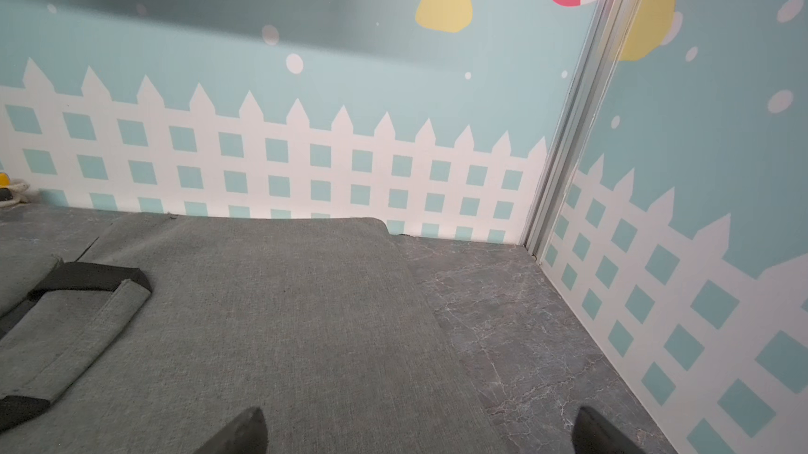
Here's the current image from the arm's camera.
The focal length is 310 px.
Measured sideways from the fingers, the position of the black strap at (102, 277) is 10.5 in to the left.
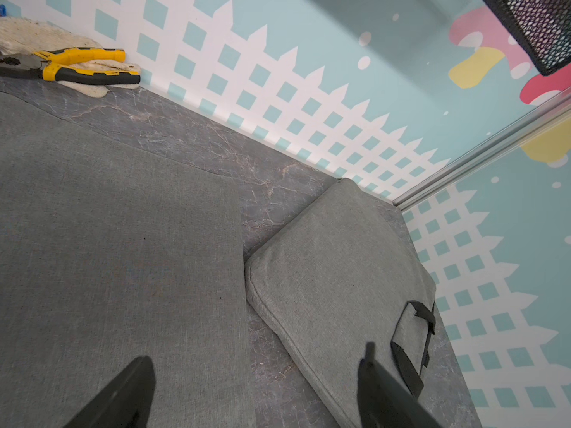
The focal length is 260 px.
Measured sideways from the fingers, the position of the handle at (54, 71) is 10.0 in to the left.
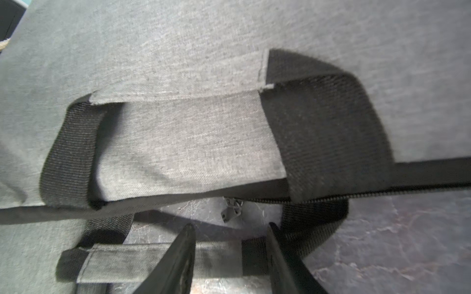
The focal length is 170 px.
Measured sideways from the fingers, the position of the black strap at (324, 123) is 1.4 in to the right.
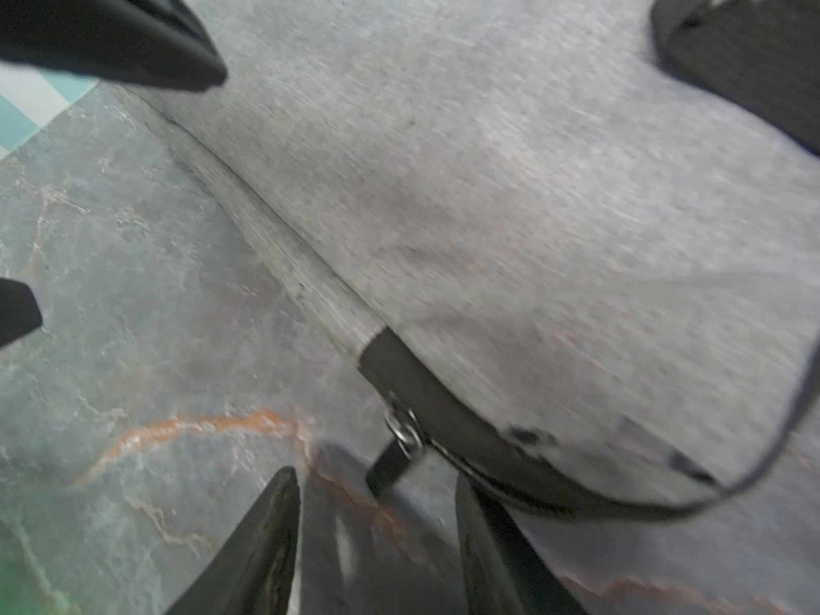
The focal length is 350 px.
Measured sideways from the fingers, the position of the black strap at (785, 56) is 4.0 in to the right.
